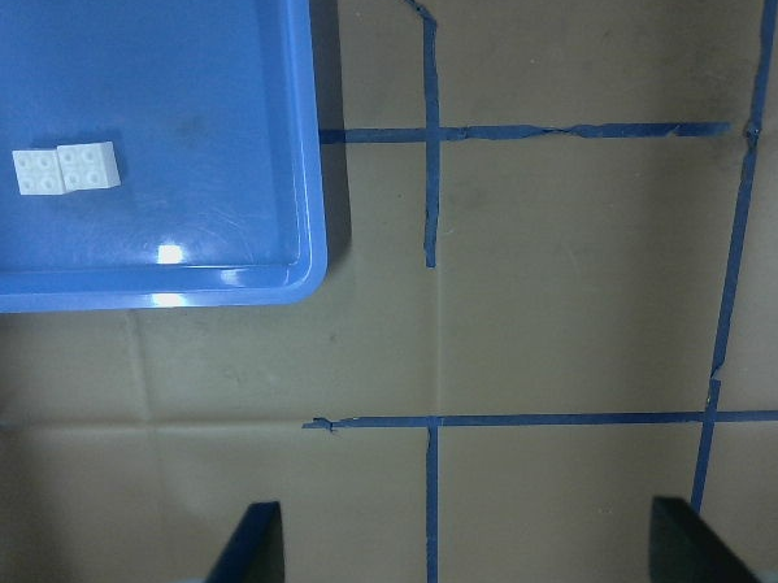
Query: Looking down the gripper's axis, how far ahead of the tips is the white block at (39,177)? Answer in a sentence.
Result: For the fingertips to be even with the white block at (39,177), the arm must advance 0.292 m.
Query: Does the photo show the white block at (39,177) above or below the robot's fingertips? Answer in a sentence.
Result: The white block at (39,177) appears above the robot's fingertips in the photo.
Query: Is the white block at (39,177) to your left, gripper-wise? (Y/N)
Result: Y
